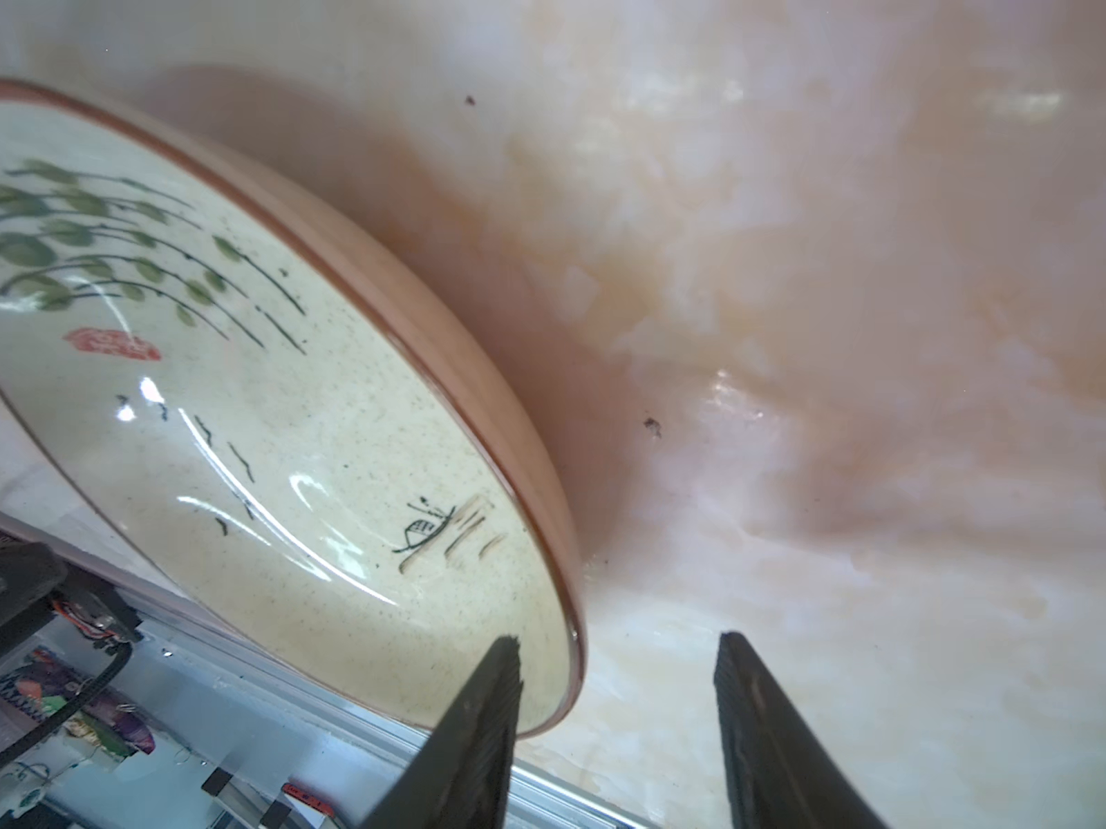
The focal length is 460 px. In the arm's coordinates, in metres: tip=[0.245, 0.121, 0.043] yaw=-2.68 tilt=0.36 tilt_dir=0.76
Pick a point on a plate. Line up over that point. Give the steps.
Plate: at (238, 375)
Where the gripper would land: (655, 534)
Offset right in the picture ≈ -0.118 m
Offset up in the picture ≈ 0.027 m
Picture right, in the arm's axes = (cos(yaw), sin(yaw)) = (cos(-2.68), sin(-2.68)) = (-0.895, -0.445)
Picture up, in the arm's axes = (-sin(yaw), cos(yaw)) = (0.445, -0.895)
Move = offset right · picture right + offset up · picture up = -0.118 · (-0.895, -0.445) + 0.027 · (0.445, -0.895) = (0.118, 0.028) m
New position = tip + move = (0.245, 0.121) + (0.118, 0.028) = (0.363, 0.149) m
Distance to move = √(0.118² + 0.028²) = 0.121 m
Lined up already (within 0.02 m)? 0.121 ≥ 0.02, so no
